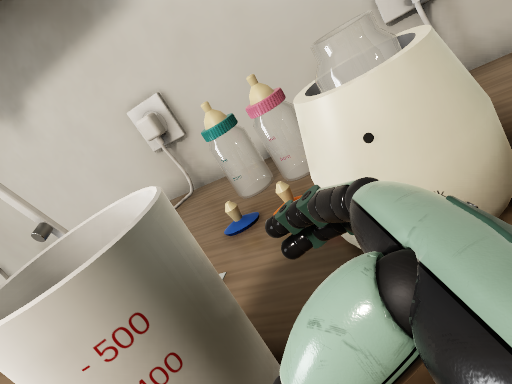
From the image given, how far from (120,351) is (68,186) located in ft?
2.654

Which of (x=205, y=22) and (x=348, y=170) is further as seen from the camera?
(x=205, y=22)

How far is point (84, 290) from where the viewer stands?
11.8 cm

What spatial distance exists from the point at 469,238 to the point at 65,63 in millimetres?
744

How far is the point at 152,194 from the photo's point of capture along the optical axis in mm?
176

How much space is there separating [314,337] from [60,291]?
0.081m

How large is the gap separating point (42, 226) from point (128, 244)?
580 mm

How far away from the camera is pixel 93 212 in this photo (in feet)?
2.813

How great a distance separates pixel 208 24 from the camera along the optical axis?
0.543 m

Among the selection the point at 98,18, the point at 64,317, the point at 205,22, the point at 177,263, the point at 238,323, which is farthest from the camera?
the point at 98,18

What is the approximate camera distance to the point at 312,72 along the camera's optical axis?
530mm

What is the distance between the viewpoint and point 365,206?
0.329ft

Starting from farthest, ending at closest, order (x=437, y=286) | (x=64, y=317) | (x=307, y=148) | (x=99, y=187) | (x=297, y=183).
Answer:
(x=99, y=187), (x=297, y=183), (x=307, y=148), (x=64, y=317), (x=437, y=286)

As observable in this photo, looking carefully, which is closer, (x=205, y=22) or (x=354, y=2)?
(x=354, y=2)

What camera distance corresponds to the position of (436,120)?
0.202m

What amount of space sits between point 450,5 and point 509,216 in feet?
1.071

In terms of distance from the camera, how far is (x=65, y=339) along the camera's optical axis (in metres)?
0.118

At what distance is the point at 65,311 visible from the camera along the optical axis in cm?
11.6

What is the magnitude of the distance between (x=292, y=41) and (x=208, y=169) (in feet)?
0.893

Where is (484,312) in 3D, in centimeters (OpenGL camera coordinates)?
(3.4, -1.8, -5.6)

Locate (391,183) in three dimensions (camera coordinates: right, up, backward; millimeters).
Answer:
(38, 2, -105)

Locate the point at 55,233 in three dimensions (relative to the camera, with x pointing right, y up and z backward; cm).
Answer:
(-34.4, -7.1, -64.2)

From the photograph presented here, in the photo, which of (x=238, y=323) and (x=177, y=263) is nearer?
(x=177, y=263)
